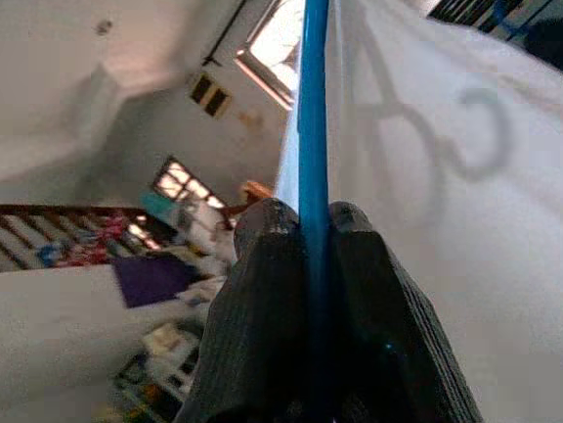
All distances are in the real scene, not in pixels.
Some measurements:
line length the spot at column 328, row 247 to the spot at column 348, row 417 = 1.2 inches
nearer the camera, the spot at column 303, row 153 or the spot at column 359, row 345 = The spot at column 359, row 345
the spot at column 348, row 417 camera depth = 2.6 inches
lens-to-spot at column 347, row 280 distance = 2.5 inches
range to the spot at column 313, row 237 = 3.1 inches
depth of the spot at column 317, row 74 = 3.9 inches
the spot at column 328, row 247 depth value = 3.0 inches
